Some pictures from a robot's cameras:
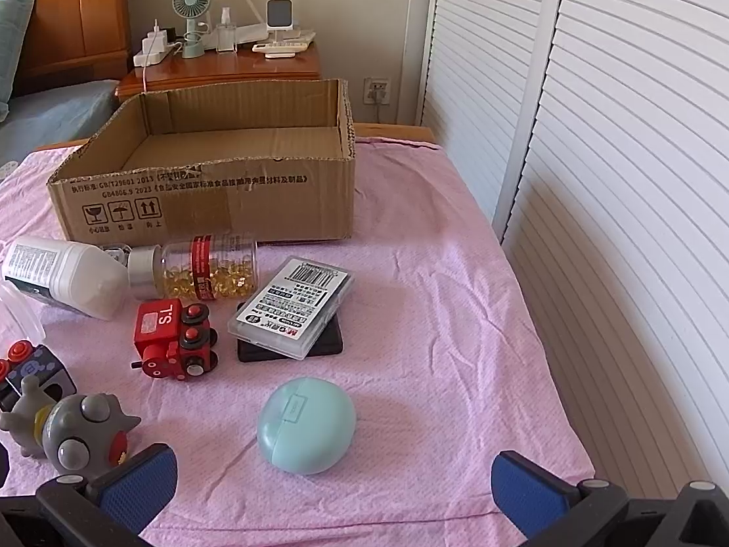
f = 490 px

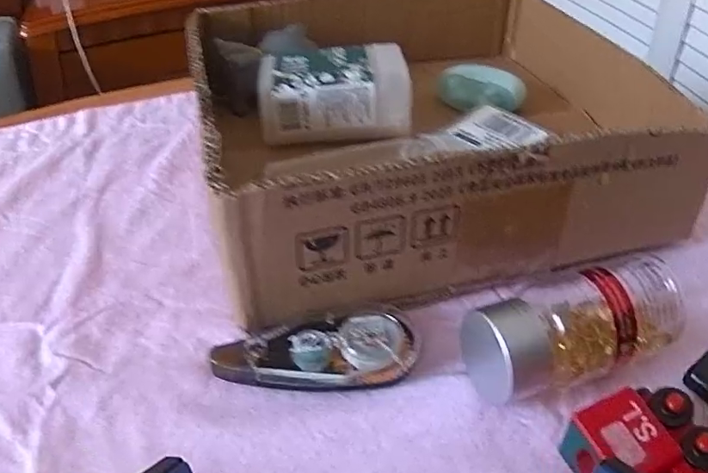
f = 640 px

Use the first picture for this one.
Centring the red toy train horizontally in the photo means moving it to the right.
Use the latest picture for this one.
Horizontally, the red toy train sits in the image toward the right.
